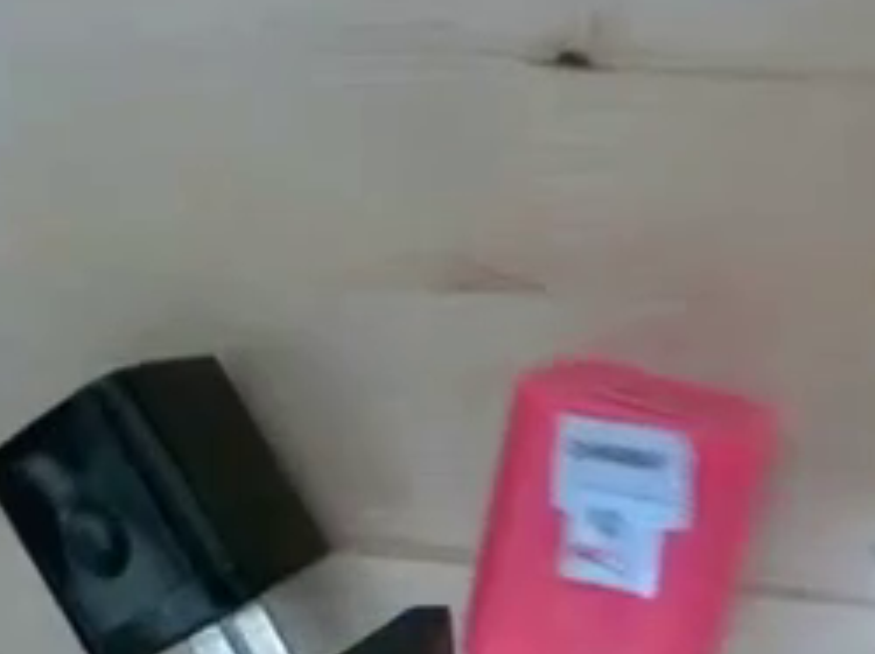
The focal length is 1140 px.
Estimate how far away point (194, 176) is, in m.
0.182
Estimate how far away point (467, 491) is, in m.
0.180
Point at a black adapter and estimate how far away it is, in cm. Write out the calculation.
Position in the image: (141, 487)
Edge pixels: (64, 609), (286, 475)
Apparent size = sqrt((286 - 64)^2 + (609 - 475)^2) = 259 px
Physical size: about 3.7 cm
Depth = focal length * physical size / apparent size = 1140 * 3.7 / 259 = 16.3 cm
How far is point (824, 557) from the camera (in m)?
0.167
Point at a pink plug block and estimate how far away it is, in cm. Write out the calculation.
Position in the image: (638, 452)
Edge pixels: (491, 506), (741, 574)
Apparent size = sqrt((741 - 491)^2 + (574 - 506)^2) = 259 px
Physical size: about 3.3 cm
Depth = focal length * physical size / apparent size = 1140 * 3.3 / 259 = 14.5 cm
